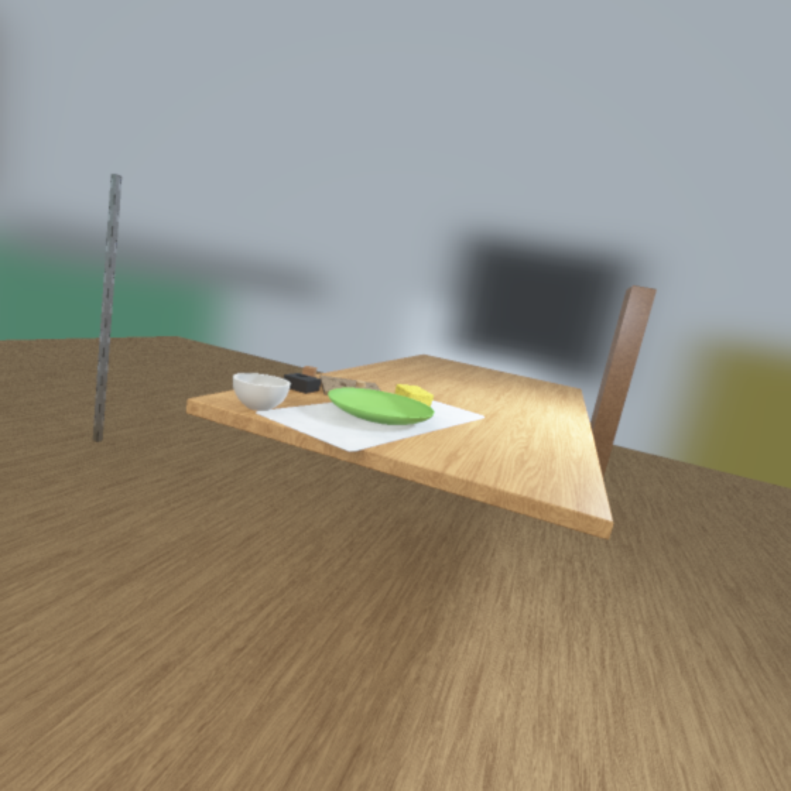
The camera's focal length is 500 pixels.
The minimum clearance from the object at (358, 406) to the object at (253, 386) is 8.8 cm.
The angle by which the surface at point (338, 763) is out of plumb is 90 degrees.
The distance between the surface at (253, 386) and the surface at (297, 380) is 25.4 cm.
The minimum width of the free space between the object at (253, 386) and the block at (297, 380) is 14.8 cm.
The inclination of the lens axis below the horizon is 11 degrees.
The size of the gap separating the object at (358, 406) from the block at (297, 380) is 7.8 cm.
